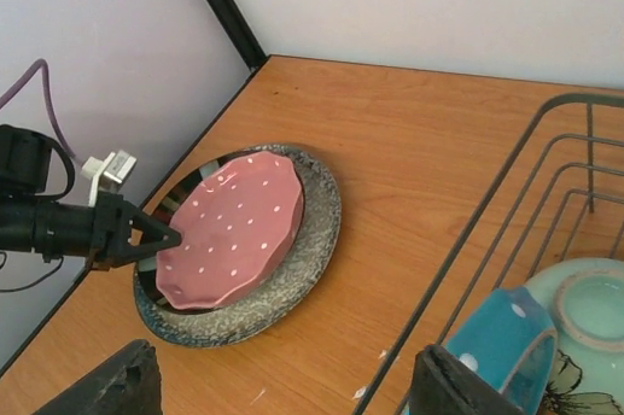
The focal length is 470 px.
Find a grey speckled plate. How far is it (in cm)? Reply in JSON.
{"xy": [215, 327], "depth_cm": 49.1}
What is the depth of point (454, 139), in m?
0.52
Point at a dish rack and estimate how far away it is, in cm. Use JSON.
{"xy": [577, 191], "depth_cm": 41.7}
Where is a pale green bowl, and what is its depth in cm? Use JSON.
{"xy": [607, 305], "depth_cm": 28.6}
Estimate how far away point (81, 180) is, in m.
0.70
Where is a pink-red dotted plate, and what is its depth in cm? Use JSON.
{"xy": [237, 223], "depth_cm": 53.3}
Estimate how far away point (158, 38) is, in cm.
72.4
